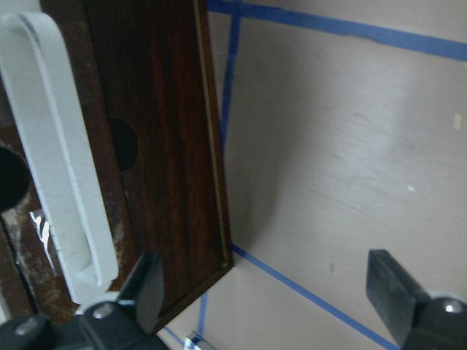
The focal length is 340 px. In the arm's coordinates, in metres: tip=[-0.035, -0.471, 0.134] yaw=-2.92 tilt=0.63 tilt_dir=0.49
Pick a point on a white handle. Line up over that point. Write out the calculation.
White handle: at (34, 62)
Going straight down, the gripper lands at: (359, 170)
Gap right in the picture ≈ -0.122 m
Gap up in the picture ≈ 0.087 m
Picture right, in the arm's axes = (cos(yaw), sin(yaw)) = (cos(-2.92), sin(-2.92)) = (-0.976, -0.220)
Picture up, in the arm's axes = (-sin(yaw), cos(yaw)) = (0.220, -0.976)
Move = gap right × picture right + gap up × picture up = -0.122 × (-0.976, -0.220) + 0.087 × (0.220, -0.976) = (0.138, -0.058) m
Target = tip + move = (-0.035, -0.471) + (0.138, -0.058) = (0.103, -0.529) m
Distance to move = √(0.138² + (-0.058)²) = 0.150 m
Lined up already (within 0.02 m)? 0.150 ≥ 0.02, so no
